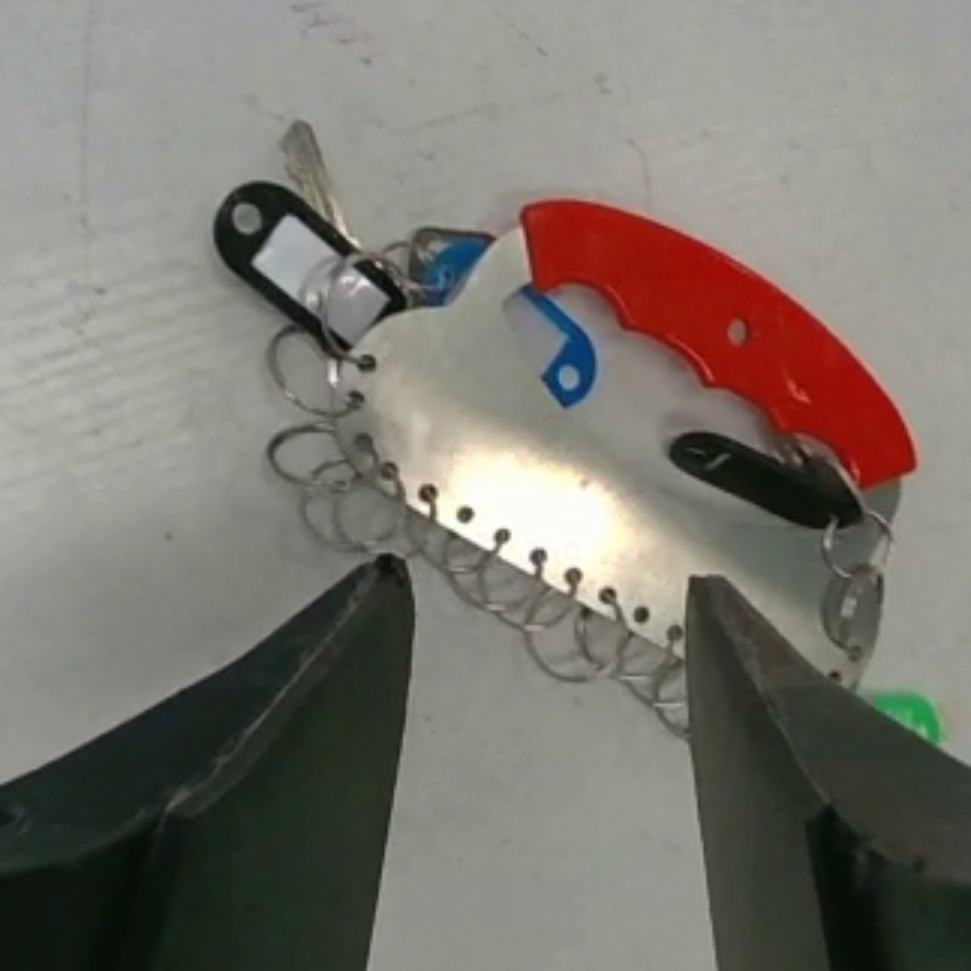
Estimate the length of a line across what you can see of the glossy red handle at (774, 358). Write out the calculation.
True span ≈ 11.3 cm
Endpoints: (527, 207), (912, 442)
Span in pixels = √((912 − 527)² + (442 − 207)²) = 451 px
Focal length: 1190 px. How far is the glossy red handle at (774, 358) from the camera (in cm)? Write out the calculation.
Depth = focal length × true span / span in pixels = 1190 × 11.3 / 451 = 29.8 cm
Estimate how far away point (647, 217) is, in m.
0.296
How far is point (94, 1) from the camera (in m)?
0.249
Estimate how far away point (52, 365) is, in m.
0.244
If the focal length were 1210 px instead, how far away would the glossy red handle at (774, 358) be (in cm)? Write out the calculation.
Depth = focal length × true span / span in pixels = 1210 × 11.3 / 451 = 30.3 cm
